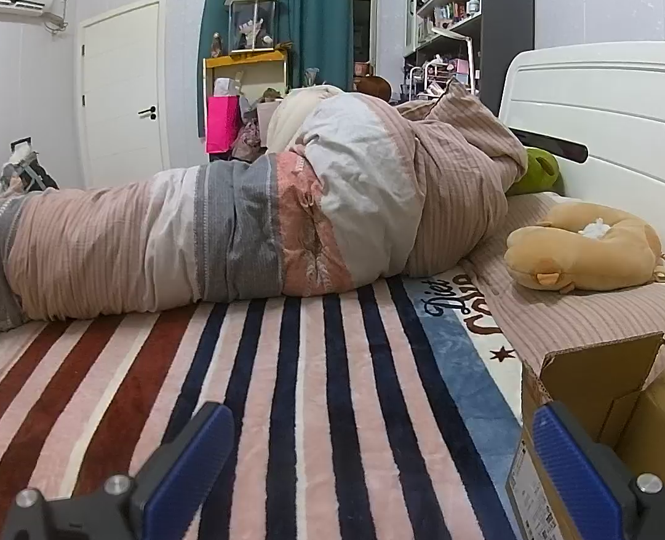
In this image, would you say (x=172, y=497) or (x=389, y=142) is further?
(x=389, y=142)

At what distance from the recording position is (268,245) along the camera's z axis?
2.105 feet

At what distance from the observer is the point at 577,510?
0.218 ft

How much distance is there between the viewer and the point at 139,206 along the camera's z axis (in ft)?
1.996

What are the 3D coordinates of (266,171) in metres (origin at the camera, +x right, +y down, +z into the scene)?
(-0.123, -0.179, 0.669)

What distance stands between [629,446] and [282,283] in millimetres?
585

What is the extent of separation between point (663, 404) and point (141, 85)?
3.465 meters

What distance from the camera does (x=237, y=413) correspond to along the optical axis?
43.6 centimetres

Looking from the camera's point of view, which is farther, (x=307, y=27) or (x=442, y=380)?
(x=307, y=27)

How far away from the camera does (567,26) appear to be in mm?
986

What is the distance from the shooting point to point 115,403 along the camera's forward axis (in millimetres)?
443

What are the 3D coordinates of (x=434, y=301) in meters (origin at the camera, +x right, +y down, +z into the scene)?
(0.186, 0.056, 0.670)

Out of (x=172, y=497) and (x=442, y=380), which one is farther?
(x=442, y=380)

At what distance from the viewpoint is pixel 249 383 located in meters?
0.491

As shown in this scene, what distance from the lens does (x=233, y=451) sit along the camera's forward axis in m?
0.378

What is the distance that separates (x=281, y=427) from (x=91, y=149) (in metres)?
3.392

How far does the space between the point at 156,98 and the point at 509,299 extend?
121.97 inches

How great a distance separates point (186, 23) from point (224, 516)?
3.264 m

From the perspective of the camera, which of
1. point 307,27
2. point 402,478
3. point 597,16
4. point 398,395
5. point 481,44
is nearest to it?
point 402,478

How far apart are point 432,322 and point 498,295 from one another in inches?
5.31

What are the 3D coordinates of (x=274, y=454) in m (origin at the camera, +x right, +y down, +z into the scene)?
(-0.069, 0.199, 0.375)

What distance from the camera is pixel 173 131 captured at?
2.783 metres

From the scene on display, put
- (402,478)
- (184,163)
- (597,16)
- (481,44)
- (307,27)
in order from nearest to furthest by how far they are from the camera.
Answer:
1. (402,478)
2. (597,16)
3. (481,44)
4. (307,27)
5. (184,163)
